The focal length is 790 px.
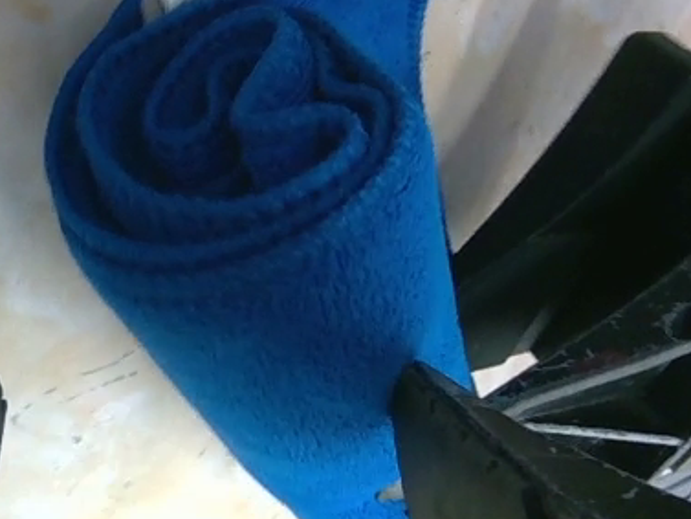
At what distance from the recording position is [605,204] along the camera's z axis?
0.718 ft

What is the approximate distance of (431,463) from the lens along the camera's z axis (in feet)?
0.42

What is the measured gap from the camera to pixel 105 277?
130 mm

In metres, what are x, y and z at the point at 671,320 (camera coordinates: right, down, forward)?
(0.071, 0.014, 0.191)

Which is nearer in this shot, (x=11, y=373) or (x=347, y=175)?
(x=347, y=175)

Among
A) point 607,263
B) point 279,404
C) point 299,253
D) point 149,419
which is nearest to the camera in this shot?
point 299,253

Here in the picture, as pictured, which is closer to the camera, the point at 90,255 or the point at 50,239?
the point at 90,255

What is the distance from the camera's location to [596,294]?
0.764ft

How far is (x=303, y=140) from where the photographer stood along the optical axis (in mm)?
130

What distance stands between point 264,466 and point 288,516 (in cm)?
12.4

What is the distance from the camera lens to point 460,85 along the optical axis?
23.9 centimetres

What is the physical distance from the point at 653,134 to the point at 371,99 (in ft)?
0.34

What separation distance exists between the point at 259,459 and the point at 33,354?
0.177ft

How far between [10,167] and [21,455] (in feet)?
0.24

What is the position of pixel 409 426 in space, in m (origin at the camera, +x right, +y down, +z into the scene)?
(0.011, 0.029, 0.142)

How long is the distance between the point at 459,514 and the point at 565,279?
0.13 metres

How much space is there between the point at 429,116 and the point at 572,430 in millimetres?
93

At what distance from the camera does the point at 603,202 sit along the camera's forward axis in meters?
0.22

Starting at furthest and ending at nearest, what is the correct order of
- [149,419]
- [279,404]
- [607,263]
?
[607,263] → [149,419] → [279,404]

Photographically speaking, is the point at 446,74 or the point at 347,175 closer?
the point at 347,175

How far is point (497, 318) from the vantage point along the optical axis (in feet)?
0.76

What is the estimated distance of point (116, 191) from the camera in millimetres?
128

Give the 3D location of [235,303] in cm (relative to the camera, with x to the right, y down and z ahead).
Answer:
(-1.8, 0.7, 12.9)
